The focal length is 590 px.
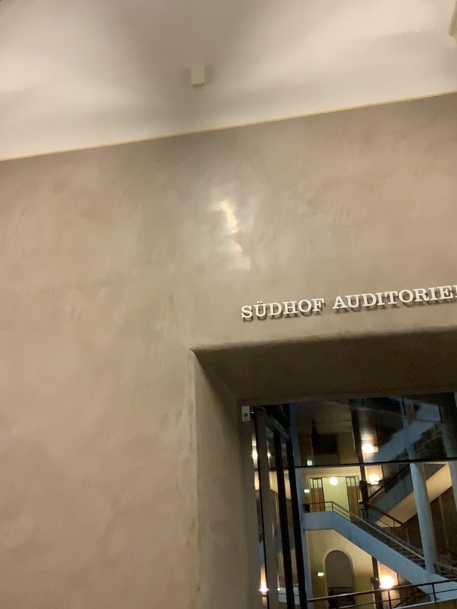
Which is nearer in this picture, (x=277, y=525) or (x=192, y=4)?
(x=277, y=525)

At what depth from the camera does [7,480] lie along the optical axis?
3201 mm

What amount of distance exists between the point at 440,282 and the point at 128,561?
2.15 meters

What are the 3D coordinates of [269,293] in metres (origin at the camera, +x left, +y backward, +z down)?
(-0.23, -3.33, -0.06)

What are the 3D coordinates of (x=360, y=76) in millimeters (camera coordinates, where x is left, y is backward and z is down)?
(-851, -3746, -1472)

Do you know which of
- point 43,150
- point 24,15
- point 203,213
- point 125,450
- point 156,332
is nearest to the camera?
point 125,450

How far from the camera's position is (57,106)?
161 inches

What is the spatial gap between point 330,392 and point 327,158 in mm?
1438

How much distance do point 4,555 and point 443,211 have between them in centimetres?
300

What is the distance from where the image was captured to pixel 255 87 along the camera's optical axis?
12.7ft

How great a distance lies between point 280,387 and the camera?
361cm

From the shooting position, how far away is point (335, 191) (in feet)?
11.4

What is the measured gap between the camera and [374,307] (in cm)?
320

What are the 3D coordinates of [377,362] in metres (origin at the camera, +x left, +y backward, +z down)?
(-0.84, -3.38, 0.33)

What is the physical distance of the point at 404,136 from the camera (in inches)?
140

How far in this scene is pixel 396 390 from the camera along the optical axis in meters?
3.65

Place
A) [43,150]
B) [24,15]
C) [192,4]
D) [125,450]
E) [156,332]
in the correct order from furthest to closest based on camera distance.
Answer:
[24,15] → [192,4] → [43,150] → [156,332] → [125,450]

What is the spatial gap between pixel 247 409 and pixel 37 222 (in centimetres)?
180

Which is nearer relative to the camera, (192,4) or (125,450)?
(125,450)

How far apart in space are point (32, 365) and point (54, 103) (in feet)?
6.28

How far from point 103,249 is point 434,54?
7.99ft

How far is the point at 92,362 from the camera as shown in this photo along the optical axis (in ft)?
11.0

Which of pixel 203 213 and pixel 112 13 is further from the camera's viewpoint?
pixel 112 13
